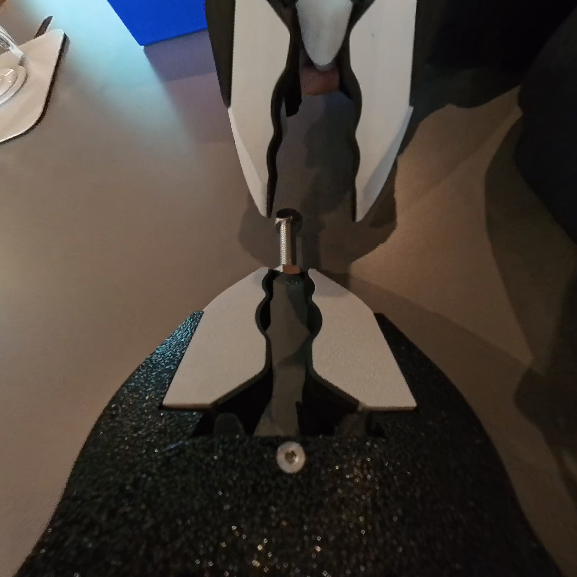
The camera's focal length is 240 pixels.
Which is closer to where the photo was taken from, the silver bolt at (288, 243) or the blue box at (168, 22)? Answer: That would be the silver bolt.
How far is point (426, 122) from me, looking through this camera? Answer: 17.3 centimetres or so.
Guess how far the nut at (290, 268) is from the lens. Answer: Depth: 13.2 centimetres.
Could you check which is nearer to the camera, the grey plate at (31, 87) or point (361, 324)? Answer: Point (361, 324) is closer to the camera.
